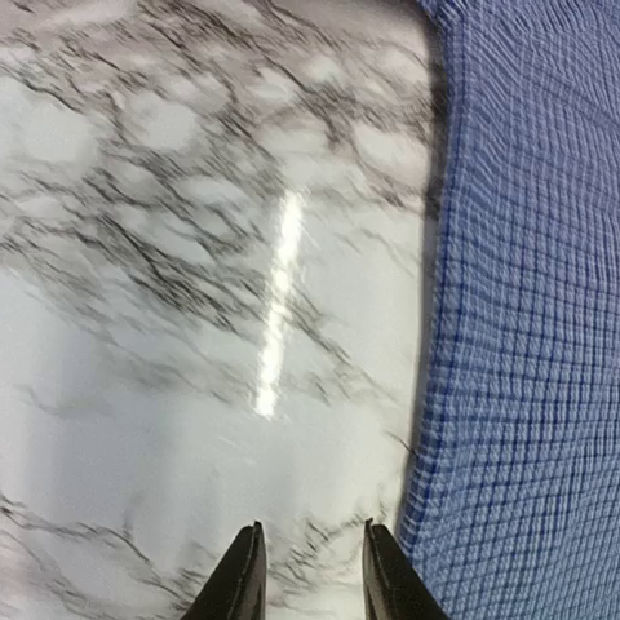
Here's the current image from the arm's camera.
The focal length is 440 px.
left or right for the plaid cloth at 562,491 right
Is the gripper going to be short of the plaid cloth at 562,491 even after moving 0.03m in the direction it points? Yes
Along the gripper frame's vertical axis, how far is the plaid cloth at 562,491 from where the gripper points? 0.055m down
